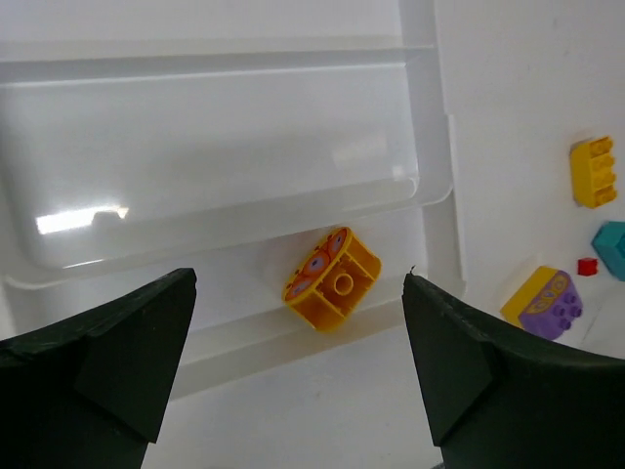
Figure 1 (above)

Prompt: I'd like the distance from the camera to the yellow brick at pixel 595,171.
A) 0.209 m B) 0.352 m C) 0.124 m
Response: B)

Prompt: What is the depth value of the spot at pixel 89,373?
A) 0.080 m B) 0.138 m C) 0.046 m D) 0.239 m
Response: A)

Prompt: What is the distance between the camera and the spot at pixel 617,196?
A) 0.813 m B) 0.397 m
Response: B)

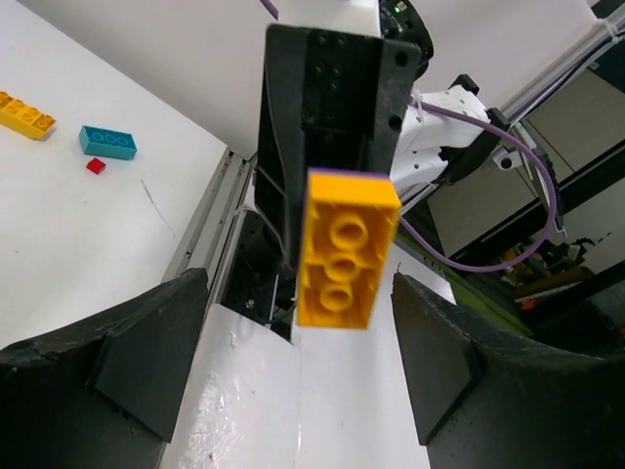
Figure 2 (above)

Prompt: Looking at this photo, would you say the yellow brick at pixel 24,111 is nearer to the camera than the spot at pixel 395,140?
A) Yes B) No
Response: B)

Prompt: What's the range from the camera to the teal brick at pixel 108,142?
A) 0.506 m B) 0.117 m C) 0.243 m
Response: A)

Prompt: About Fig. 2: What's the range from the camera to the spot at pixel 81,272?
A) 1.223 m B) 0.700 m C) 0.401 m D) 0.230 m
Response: C)

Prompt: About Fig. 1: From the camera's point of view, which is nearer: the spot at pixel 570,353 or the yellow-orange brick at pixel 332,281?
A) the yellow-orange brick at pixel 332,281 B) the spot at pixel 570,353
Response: B)

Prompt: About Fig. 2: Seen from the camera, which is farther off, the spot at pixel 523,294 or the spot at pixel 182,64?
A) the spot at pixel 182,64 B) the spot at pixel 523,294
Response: B)

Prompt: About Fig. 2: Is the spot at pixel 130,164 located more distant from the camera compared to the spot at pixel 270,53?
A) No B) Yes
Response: B)

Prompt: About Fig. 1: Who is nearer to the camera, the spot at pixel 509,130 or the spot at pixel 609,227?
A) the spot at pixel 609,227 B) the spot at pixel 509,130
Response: B)

